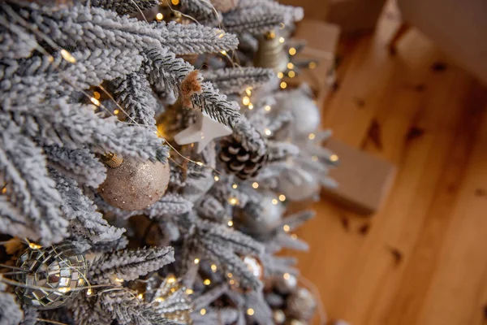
Of the gold glitter ball ornament seen at (135, 184) and the white ball ornament seen at (302, 112), the camera is farther from the white ball ornament.
The silver disco ball ornament seen at (50, 275) has a width of seventy-five millimetres.
Of the silver disco ball ornament seen at (50, 275) and the pine cone ornament seen at (240, 158), the one farther from the camera is the pine cone ornament.
For the gold glitter ball ornament seen at (135, 184), the width is seventy-two millimetres.
